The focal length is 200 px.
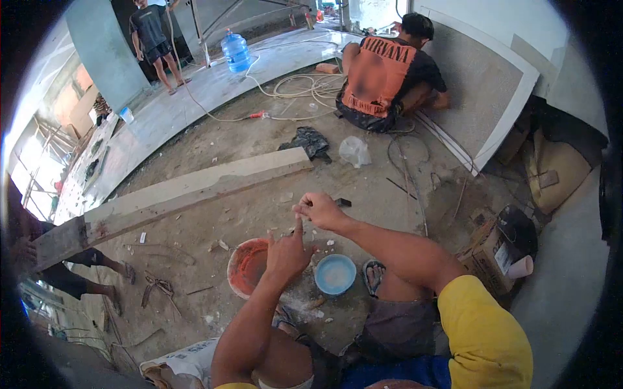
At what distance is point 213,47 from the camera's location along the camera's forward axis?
8.234 ft

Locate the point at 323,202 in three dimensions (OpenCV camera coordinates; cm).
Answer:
(2.5, 1.5, 41.9)

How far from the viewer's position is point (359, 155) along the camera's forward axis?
99.8 cm

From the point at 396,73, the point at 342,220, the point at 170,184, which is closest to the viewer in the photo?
the point at 342,220

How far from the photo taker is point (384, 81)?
0.773 meters

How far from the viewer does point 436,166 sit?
994 millimetres

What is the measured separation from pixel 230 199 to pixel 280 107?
2.628 feet

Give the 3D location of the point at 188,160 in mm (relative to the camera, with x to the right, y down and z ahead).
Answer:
(-915, -259, 1266)

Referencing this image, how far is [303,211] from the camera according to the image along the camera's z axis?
1.447 ft

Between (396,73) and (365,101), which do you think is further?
(365,101)

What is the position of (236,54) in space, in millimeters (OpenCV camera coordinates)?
(-815, -1521, 1646)

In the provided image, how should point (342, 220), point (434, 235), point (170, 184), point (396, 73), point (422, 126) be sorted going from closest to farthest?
point (342, 220)
point (170, 184)
point (396, 73)
point (434, 235)
point (422, 126)

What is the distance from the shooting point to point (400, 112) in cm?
93.4

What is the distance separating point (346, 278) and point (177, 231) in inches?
39.22

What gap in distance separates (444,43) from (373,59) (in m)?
0.462

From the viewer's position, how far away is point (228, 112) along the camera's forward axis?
4.784 feet

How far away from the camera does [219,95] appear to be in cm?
160.2

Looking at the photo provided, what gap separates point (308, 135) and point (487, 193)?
120.3 centimetres

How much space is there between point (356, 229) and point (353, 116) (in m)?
0.853

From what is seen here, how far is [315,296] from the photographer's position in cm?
76.5

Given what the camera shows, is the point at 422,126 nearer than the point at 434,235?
No

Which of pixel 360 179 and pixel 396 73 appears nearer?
pixel 396 73

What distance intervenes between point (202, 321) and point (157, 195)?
655 millimetres
